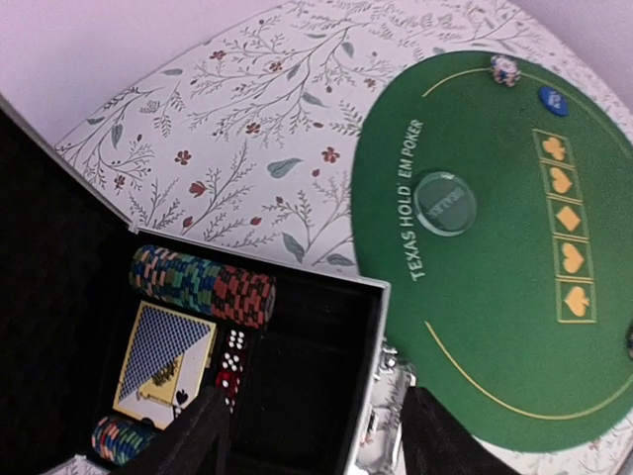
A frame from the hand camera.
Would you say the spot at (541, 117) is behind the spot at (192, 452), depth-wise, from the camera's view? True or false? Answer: true
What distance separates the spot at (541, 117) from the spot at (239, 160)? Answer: about 361 mm
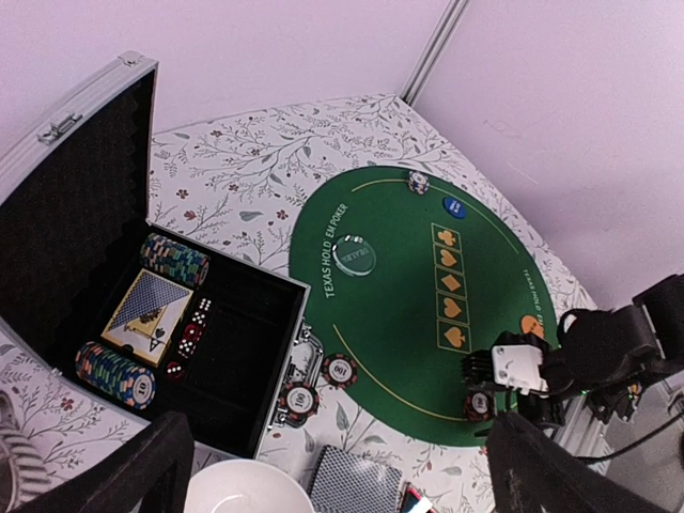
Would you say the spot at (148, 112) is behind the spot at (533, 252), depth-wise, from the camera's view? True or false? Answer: false
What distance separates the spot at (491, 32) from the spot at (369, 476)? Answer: about 845 mm
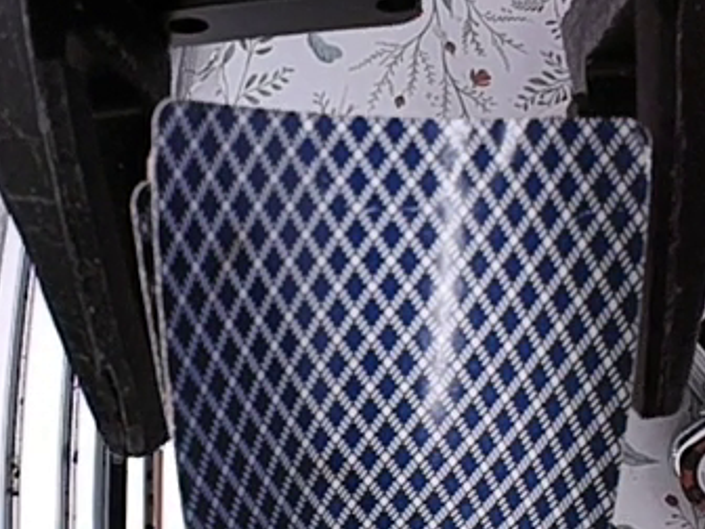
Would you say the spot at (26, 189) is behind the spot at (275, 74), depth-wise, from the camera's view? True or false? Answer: false
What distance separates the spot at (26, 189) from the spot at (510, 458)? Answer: about 65 mm
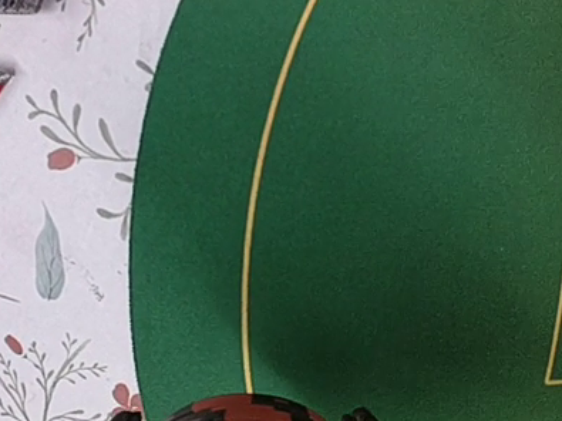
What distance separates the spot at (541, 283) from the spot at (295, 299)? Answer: about 74 mm
